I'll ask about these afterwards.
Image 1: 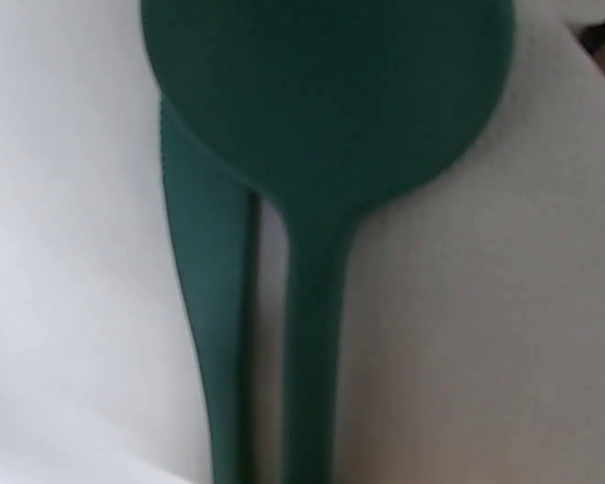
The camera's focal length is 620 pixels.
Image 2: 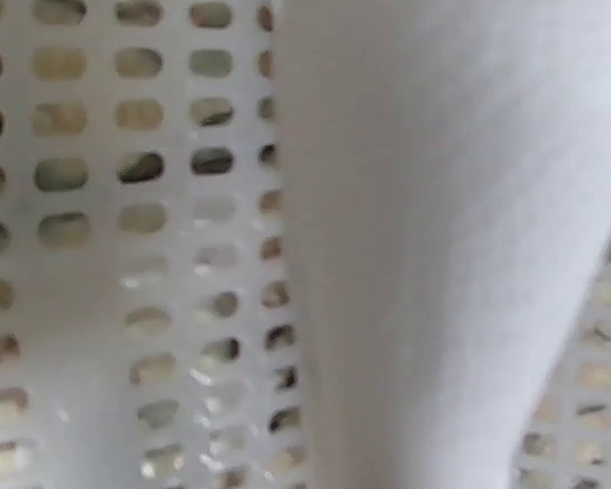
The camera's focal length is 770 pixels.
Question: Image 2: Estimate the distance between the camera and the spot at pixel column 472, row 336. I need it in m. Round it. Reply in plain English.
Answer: Around 0.06 meters.

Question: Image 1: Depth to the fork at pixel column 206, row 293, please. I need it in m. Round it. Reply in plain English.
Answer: That's 0.09 meters.

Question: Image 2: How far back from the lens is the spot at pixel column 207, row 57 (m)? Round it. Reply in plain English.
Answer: It's 0.15 meters away.

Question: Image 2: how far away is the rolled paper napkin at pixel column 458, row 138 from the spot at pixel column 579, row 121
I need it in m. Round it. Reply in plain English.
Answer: Around 0.01 meters.

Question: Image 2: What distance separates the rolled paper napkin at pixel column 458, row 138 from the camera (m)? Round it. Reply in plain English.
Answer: It's roughly 0.06 meters from the lens.

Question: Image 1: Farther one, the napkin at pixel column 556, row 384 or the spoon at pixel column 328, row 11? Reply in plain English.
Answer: The napkin is the farther one.

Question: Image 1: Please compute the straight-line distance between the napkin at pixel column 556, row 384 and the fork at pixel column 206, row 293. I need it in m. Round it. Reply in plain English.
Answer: 0.05 meters

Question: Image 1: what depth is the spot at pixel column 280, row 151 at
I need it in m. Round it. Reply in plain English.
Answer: I'd say 0.07 meters.

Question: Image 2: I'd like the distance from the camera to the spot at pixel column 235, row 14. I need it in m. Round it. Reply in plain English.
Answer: Somewhere near 0.15 meters.

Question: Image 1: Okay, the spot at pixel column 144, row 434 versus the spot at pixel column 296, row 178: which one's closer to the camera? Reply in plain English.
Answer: The spot at pixel column 296, row 178 is closest.

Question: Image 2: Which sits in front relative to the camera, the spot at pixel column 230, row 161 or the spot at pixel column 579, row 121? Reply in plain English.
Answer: Closer: the spot at pixel column 579, row 121

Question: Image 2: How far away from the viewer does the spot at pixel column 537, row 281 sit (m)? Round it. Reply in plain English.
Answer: It's about 0.06 meters away.

